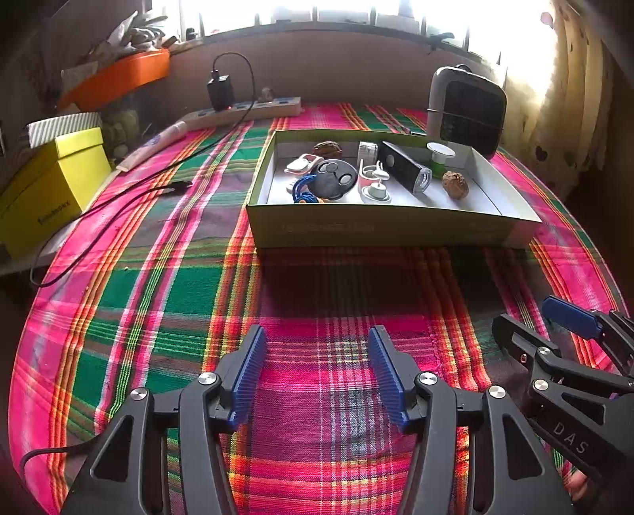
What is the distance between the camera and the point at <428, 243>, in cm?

Estimated at 16.3cm.

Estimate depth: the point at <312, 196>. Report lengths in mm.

I'd estimate 173mm.

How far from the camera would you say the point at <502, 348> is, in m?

I'd say 0.115m.

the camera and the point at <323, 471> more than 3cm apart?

yes

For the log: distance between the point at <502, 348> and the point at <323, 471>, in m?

About 0.125m.

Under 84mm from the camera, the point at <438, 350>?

no

